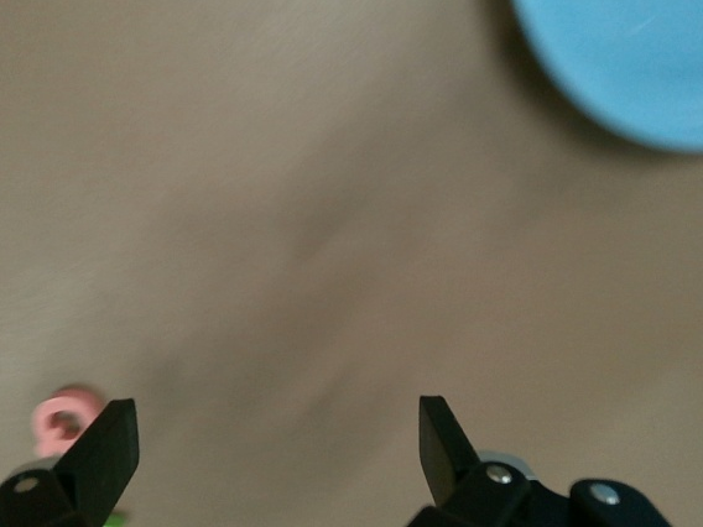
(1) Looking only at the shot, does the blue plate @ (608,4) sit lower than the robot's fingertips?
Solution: No
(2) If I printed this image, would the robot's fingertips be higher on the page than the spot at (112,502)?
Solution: Yes
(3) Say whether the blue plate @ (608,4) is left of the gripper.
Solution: No
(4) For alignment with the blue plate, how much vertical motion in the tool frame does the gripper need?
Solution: 15.7 cm up
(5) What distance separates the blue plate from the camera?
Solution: Approximately 21.7 cm
